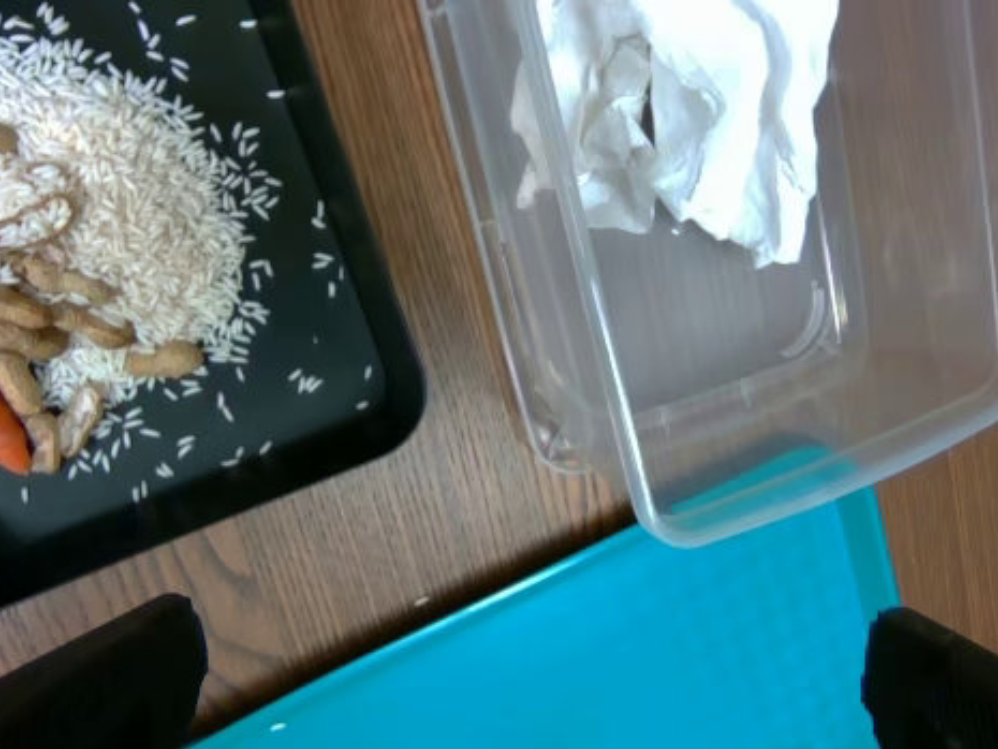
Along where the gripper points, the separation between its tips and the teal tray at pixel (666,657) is 0.19 m.
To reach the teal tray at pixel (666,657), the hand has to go right.
